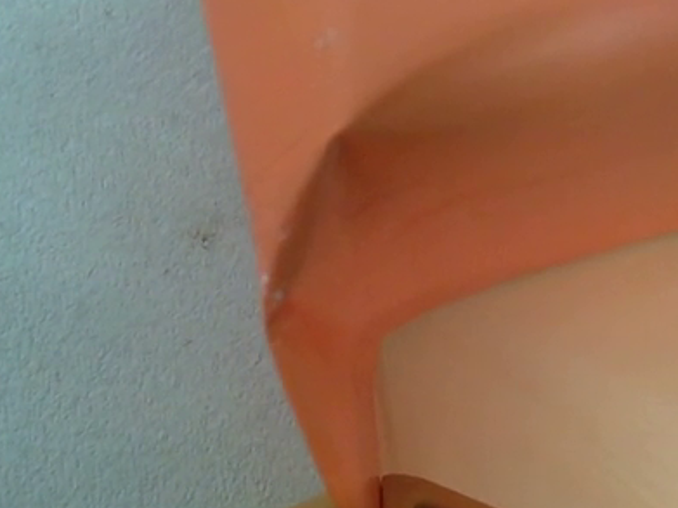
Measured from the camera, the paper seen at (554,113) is 10.7 cm away.
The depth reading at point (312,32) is 11.3 cm.
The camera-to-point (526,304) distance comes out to 10.6 cm.
